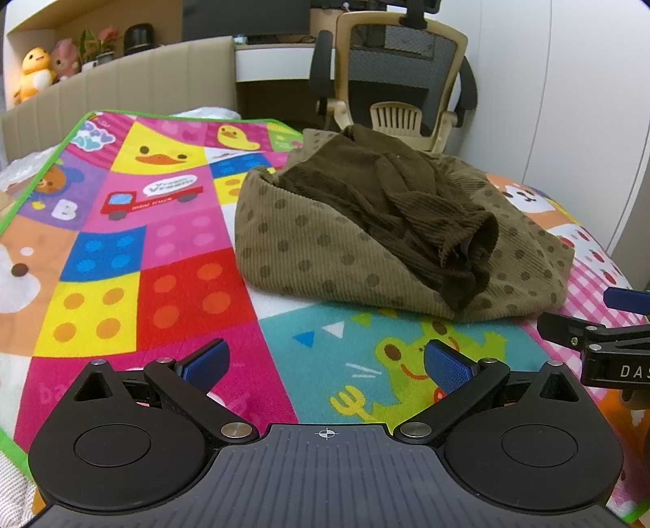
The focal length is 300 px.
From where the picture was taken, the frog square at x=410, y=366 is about 7.3in away.
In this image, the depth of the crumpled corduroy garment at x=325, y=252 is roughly 8.8in.
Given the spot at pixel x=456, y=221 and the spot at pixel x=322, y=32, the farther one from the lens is the spot at pixel x=322, y=32.
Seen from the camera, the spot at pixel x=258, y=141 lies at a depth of 30.0in.
